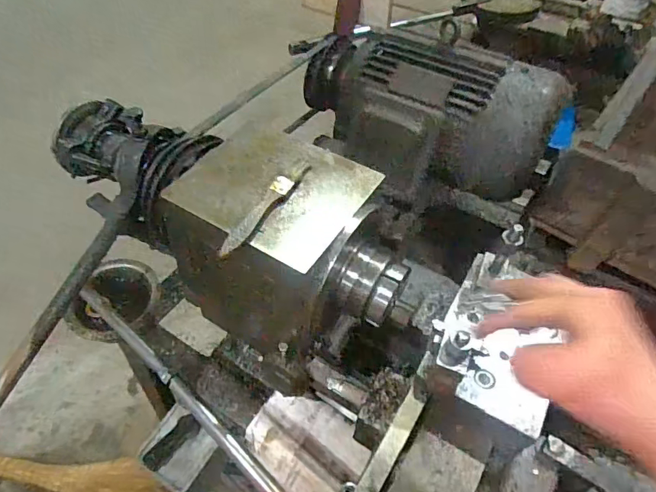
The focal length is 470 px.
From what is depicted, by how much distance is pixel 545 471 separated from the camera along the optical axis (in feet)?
1.508

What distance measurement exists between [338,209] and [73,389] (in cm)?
129.9

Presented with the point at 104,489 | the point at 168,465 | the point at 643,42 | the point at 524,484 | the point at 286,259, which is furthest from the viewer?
the point at 104,489

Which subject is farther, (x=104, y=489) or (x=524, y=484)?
(x=104, y=489)

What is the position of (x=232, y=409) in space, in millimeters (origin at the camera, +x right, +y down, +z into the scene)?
(-134, 226, 636)

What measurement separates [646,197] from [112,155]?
604 millimetres

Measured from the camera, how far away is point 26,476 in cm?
113.1

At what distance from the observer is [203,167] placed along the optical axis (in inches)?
18.46

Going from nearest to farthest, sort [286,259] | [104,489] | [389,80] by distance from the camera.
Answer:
[286,259], [389,80], [104,489]

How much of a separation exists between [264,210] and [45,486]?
45.23 inches

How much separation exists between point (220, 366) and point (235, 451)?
22.9 cm

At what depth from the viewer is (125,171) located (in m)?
0.521

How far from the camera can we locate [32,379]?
4.529 ft

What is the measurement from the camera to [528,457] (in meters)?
0.466

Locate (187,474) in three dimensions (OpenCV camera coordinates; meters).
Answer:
(-0.193, 0.312, 0.622)

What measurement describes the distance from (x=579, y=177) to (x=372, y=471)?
39.8 centimetres

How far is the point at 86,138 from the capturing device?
570 mm

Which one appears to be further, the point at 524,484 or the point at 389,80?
the point at 389,80

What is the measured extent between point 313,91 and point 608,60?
71.5 cm

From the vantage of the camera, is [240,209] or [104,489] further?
[104,489]

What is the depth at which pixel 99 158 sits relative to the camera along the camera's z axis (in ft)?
1.897

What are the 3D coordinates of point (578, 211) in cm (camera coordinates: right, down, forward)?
(28.9, -4.0, 56.9)

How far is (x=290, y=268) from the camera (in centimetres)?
40.4
